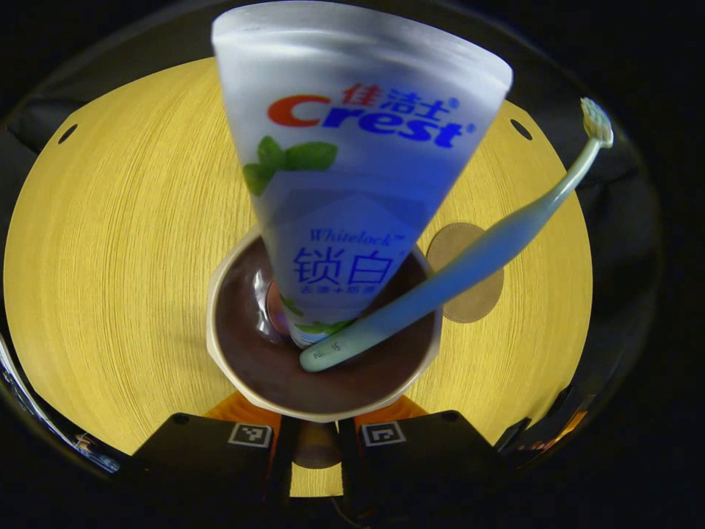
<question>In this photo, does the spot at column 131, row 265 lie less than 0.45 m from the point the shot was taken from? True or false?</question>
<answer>True</answer>
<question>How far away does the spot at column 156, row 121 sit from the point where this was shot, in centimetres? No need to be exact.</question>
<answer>I'd say 22 cm.</answer>
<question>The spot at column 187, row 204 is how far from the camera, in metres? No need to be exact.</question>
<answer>About 0.24 m from the camera.</answer>
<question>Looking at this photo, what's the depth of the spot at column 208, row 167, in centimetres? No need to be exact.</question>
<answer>That's 25 cm.</answer>
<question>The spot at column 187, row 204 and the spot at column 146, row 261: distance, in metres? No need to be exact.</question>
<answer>Around 0.10 m, point to point.</answer>
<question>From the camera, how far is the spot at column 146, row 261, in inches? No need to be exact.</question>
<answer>About 9 in from the camera.</answer>
